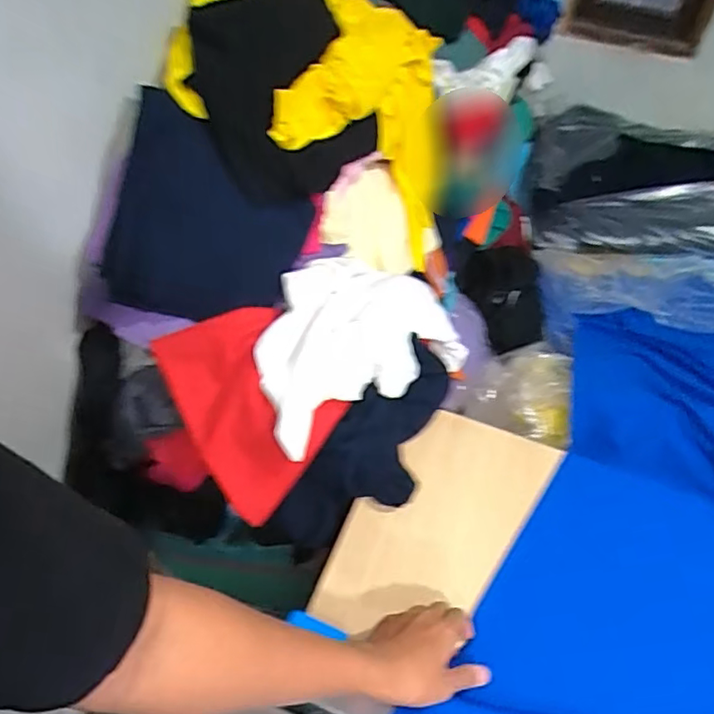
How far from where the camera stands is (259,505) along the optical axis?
30.85 inches

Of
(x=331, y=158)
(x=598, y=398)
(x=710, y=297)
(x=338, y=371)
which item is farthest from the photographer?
(x=710, y=297)

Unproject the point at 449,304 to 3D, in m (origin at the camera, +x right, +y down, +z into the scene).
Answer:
(0.199, -0.113, 1.276)

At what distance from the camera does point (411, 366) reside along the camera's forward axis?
826 millimetres

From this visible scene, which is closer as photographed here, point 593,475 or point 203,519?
point 593,475

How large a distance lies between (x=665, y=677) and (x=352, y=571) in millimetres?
362

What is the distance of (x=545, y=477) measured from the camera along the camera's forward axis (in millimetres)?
810

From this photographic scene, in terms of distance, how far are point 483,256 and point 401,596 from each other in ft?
3.021

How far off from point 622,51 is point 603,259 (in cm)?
88.5

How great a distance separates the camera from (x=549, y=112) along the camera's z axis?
1.932m

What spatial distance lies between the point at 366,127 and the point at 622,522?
65.1 centimetres

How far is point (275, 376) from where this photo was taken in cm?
80.1

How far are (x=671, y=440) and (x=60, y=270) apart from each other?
95.0cm

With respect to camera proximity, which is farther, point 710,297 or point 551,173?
point 551,173

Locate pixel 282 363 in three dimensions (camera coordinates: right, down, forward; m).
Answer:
(-0.101, 0.009, 0.801)

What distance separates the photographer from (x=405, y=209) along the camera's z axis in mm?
1021

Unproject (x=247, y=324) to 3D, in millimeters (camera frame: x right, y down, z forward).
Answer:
(-156, -46, 839)

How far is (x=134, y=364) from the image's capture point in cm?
85.8

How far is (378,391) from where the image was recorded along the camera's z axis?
0.811m

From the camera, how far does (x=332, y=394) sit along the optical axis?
2.574ft

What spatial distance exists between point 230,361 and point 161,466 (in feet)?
0.686

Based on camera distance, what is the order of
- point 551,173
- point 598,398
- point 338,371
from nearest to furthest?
point 338,371, point 598,398, point 551,173
